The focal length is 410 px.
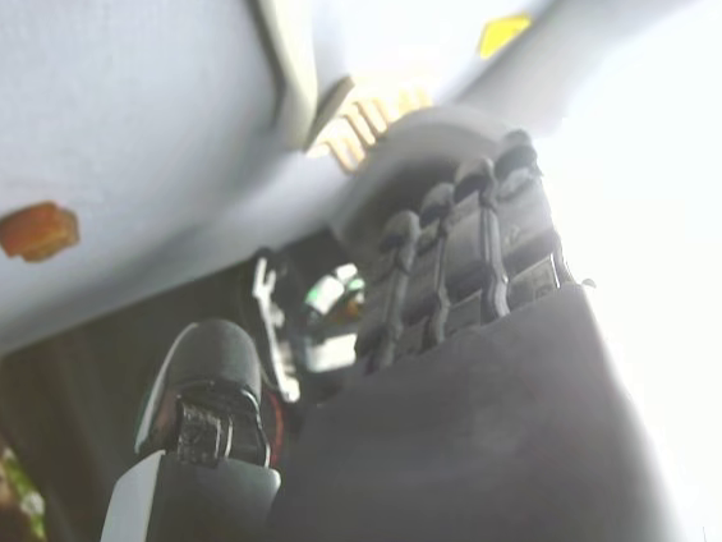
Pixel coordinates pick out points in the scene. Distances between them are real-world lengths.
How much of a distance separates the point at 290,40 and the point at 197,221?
0.320 meters

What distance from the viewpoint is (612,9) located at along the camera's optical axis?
351 millimetres

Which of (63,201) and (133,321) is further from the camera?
(133,321)

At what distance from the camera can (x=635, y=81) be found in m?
0.406

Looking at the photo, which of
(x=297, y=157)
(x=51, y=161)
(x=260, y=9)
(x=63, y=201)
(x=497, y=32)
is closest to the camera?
(x=260, y=9)

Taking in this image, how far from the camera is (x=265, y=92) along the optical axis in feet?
0.990

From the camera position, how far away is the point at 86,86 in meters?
0.218

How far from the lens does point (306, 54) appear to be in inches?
9.67

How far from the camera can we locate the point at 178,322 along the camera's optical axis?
30.17 inches

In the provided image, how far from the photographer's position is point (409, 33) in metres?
0.316

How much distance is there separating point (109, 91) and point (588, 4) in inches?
15.43

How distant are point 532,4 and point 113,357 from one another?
30.19 inches

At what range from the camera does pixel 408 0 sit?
0.899ft

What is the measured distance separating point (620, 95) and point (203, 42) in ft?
1.370

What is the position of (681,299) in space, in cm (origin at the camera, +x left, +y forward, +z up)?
(-49.9, 61.8, -4.5)

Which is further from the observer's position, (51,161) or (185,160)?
(185,160)

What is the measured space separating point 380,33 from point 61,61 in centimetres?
19.7

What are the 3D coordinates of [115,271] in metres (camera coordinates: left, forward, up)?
(0.305, 0.531, -0.001)

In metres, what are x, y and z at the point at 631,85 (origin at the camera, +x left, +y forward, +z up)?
(-0.278, 0.411, 0.191)

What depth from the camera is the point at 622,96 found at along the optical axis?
0.429 m

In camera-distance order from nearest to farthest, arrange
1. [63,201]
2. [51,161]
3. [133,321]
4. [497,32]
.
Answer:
[51,161] < [63,201] < [497,32] < [133,321]

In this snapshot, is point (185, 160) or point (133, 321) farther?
point (133, 321)

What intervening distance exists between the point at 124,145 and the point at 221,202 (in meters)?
0.192
